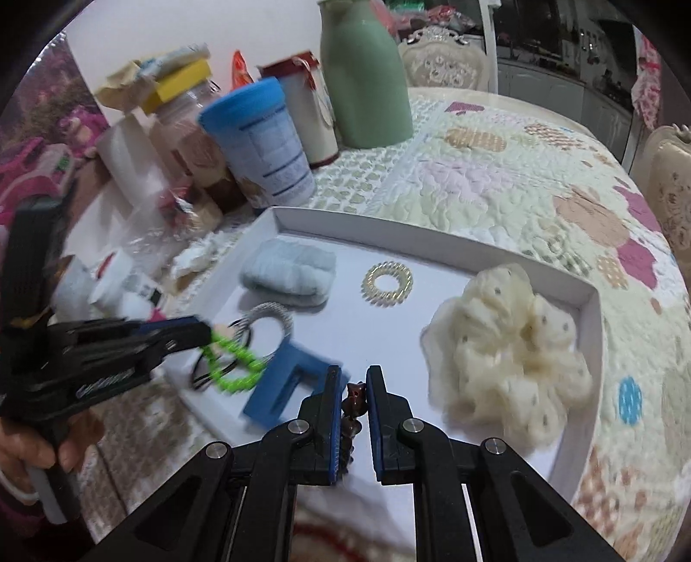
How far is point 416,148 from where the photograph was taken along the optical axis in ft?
1.157

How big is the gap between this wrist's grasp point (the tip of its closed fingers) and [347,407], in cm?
2.1

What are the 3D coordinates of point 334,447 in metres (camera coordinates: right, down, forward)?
(-0.004, 0.041, 0.070)

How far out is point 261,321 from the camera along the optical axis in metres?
0.235

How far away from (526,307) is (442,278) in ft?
0.267

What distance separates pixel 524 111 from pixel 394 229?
24.11 inches

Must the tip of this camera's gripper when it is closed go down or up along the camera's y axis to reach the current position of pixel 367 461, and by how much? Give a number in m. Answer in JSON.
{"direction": "down", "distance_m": 0.065}

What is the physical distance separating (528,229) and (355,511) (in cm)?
29.7

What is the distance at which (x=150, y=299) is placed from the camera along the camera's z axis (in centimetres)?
25.9

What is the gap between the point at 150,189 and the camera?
29.3 cm

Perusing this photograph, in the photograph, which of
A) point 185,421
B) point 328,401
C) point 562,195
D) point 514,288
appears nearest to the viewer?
point 328,401

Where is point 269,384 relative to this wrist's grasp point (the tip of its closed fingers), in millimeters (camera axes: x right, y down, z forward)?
(-53, 15, 38)

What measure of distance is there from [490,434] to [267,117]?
35.2 centimetres

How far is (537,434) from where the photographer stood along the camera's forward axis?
11.3 cm

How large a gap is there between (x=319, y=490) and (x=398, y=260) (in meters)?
0.199

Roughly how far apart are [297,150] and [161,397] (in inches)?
12.77

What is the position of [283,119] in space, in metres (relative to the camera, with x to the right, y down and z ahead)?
(-0.073, -0.215, 0.245)

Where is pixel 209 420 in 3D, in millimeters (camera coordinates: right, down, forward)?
(-100, 82, 161)

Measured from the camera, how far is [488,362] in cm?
14.4

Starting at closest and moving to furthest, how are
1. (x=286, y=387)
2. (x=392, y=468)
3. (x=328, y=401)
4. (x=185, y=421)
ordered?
(x=392, y=468) < (x=328, y=401) < (x=286, y=387) < (x=185, y=421)

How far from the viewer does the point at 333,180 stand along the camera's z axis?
34.4 cm

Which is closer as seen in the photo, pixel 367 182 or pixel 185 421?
pixel 185 421

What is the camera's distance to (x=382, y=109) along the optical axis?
324mm

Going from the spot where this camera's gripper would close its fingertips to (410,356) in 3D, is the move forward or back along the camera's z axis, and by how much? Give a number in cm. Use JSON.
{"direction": "forward", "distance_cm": 5.8}

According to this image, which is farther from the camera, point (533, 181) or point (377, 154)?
point (377, 154)

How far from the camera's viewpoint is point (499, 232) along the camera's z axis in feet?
0.759
